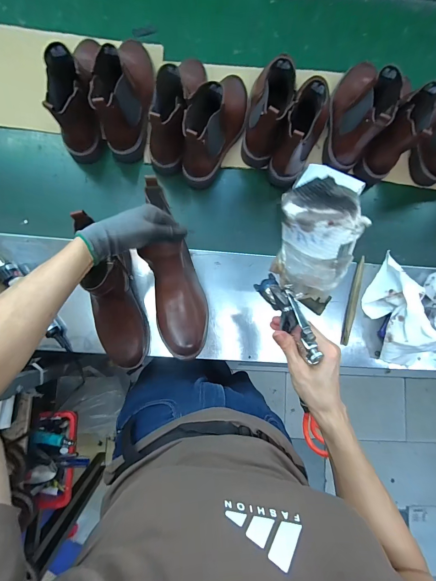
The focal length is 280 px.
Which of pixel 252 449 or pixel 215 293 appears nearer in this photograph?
pixel 252 449

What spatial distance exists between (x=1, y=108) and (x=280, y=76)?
74.8 cm

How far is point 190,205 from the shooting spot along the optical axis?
645 mm

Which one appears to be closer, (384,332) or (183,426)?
(183,426)

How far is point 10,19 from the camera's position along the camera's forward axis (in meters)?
0.676

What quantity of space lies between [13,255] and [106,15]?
65.6 centimetres

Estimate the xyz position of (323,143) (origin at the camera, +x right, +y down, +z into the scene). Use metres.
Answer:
(0.255, -0.358, 0.676)

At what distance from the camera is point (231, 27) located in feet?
2.409

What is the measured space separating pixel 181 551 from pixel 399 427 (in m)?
1.709

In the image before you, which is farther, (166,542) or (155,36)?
(155,36)

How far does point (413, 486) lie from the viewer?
1419 millimetres

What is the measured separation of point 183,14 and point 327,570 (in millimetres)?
1066

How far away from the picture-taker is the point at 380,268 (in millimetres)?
627

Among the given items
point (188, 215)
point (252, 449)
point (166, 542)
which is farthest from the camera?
point (188, 215)

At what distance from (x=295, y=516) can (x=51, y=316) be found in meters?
0.311

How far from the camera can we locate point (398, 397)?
4.796 ft

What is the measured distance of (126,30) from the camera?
70.2 centimetres

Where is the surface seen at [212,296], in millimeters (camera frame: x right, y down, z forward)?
(-13, 14, 608)

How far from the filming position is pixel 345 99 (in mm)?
621

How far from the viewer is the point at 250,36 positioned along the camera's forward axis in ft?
2.411

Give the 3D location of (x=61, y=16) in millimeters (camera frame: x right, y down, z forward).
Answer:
(-389, -681, 690)

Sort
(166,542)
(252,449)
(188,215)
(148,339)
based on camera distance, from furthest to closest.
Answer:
(188,215)
(148,339)
(252,449)
(166,542)

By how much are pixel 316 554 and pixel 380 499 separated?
0.581 ft
